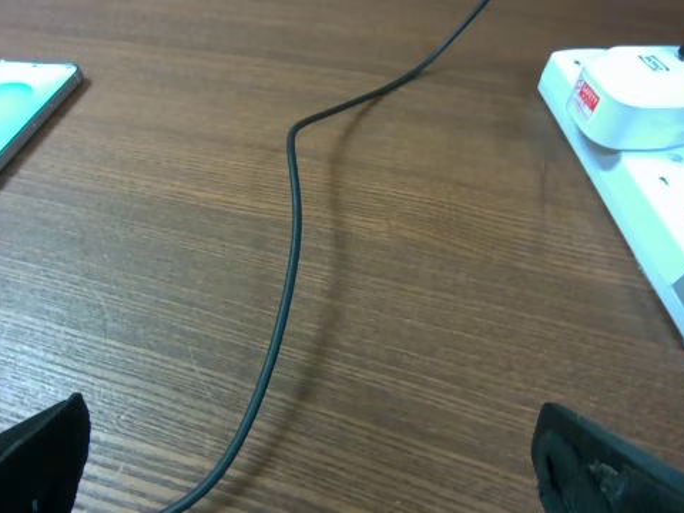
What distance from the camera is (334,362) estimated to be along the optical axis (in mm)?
186

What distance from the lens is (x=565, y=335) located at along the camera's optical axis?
20.0cm

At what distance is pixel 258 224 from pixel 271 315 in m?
0.054

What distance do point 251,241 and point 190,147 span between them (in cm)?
8.4

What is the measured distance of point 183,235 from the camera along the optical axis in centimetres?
22.3

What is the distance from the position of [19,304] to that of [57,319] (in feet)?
0.071

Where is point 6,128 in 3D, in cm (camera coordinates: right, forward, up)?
(-19.7, 25.6, 7.5)

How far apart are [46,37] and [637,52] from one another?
0.397 m

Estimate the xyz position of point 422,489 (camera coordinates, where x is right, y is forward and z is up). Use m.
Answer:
(0.027, 0.159, -0.079)

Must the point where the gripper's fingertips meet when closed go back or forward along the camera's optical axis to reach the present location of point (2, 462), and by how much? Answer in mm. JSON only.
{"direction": "back", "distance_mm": 29}

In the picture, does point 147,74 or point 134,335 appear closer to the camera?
point 134,335

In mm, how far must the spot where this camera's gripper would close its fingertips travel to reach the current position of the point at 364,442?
81

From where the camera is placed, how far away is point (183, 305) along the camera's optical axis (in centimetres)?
19.8

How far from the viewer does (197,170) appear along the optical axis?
0.254m

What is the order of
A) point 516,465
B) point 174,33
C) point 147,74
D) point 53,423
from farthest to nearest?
point 174,33 → point 147,74 → point 516,465 → point 53,423

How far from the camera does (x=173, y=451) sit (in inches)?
6.35

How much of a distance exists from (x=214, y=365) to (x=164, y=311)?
0.117 feet

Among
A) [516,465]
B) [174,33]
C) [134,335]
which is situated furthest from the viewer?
[174,33]

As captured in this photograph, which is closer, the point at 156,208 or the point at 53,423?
the point at 53,423

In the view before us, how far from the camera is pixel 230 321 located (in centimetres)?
19.5

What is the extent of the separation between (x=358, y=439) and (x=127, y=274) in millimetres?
126

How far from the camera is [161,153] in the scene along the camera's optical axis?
26.1 centimetres

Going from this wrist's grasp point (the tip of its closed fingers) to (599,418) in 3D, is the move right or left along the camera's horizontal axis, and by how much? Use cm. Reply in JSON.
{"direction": "right", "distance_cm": 10.2}

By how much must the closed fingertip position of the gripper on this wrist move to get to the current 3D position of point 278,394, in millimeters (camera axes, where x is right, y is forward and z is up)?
(-18, 82, -18)

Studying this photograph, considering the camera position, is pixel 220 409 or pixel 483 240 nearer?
pixel 220 409

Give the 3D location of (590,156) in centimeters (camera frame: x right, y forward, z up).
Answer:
(13.3, 25.5, 5.4)

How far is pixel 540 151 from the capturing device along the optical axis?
0.276 meters
